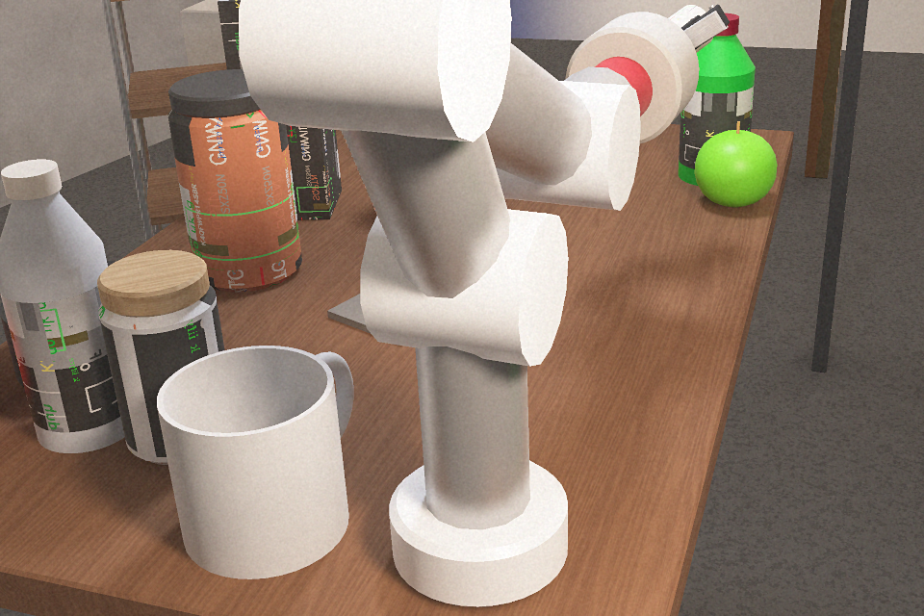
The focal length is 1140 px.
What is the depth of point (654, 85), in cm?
72.3
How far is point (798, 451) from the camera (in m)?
2.267
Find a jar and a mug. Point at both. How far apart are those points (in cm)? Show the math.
Jar: at (154, 334), depth ≈ 62.3 cm
Mug: at (264, 474), depth ≈ 54.9 cm
Difference in the image plane ≈ 9.8 cm
Depth difference = 62.3 - 54.9 = 7.4 cm
Straight-line distance = √(difference in the image plane² + depth difference²) = √(9.8² + 7.4²) = 12.3 cm
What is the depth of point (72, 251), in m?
0.640
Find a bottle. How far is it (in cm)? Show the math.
Position in the image: (56, 312)
Edge pixels: (41, 160), (71, 453)
Span in pixels = √((71 - 41)² + (453 - 160)²) = 295 px
Physical span ≈ 17.5 cm
Distance = focal length × physical span / span in pixels = 1140 × 17.5 / 295 = 67.6 cm
